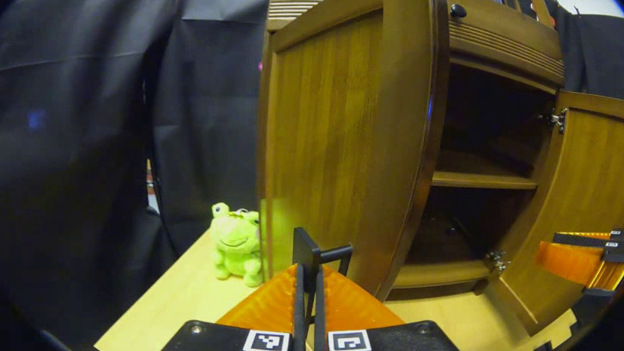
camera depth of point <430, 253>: 0.556 m.
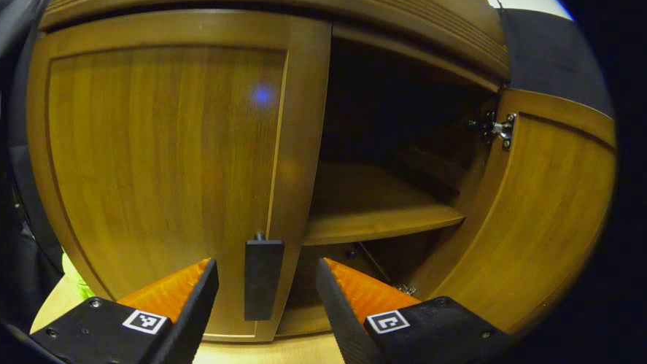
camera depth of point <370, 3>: 0.125 m.
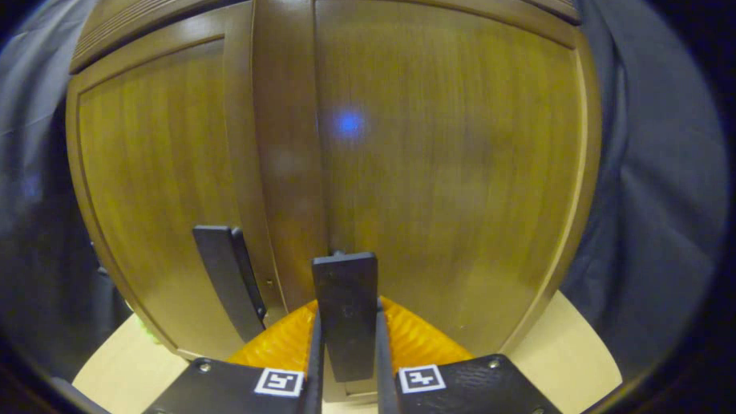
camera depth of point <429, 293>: 0.170 m.
